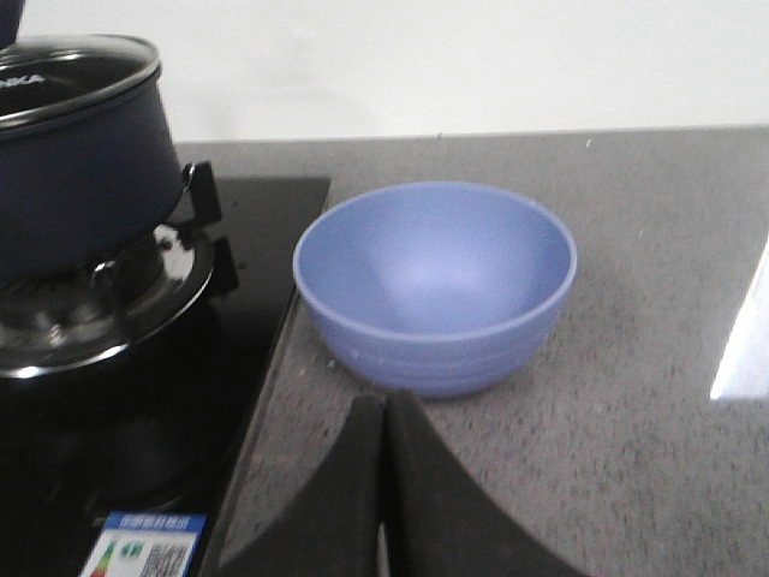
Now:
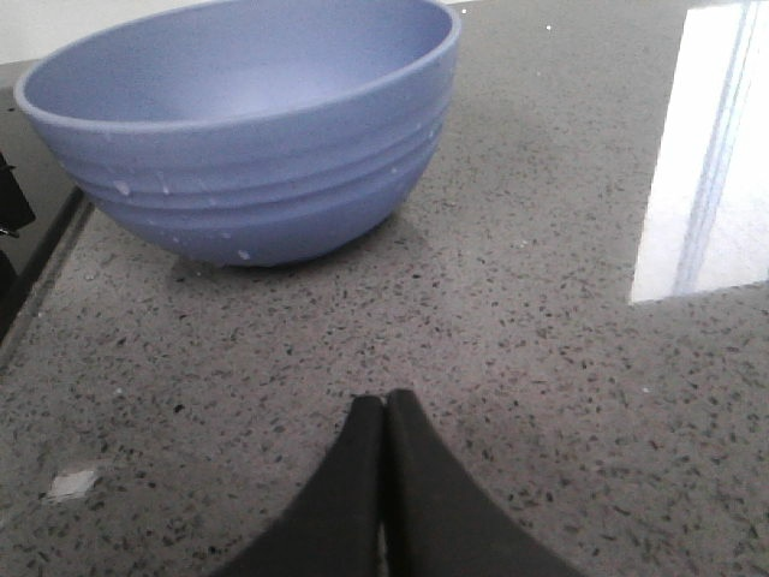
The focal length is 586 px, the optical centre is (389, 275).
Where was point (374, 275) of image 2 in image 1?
[491, 413]
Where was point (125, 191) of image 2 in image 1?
[355, 356]
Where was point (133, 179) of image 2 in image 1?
[363, 352]
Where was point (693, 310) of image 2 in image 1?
[710, 492]
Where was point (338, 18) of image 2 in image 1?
[489, 210]
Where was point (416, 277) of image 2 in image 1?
[520, 421]
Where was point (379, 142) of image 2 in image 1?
[512, 350]
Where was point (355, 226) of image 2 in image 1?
[485, 387]
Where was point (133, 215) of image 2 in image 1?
[356, 368]
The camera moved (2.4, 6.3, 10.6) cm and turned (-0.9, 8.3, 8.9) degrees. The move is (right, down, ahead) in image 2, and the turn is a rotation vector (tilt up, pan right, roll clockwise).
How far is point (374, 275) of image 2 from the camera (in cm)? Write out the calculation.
Same point in image 1: (491, 413)
Lens distortion: small
Without the rotation = (491, 413) rotated by (0.9, -8.3, -8.9) degrees = (424, 391)
Disparity in y = 391 − 275 = 116 px
Pixels from centre = 391 − 275 = 116 px
Depth = (focal length × move down − pixels from centre × move ahead) / disparity = (586 × 6.3 − 116 × 10.6) / 116 = (3691.8 − 1229.6) / 116 = 2462.2 / 116 = 21.2 cm
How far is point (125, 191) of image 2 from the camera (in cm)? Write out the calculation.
Same point in image 1: (355, 356)
Lens distortion: small
Without the rotation = (355, 356) rotated by (0.9, -8.3, -8.9) degrees = (282, 359)
Disparity in y = 359 − 191 = 168 px
Pixels from centre = 359 − 275 = 84 px
Depth = (focal length × move down − pixels from centre × move ahead) / disparity = (586 × 6.3 − 84 × 10.6) / 168 = (3691.8 − 890.4) / 168 = 2801.4 / 168 = 16.7 cm
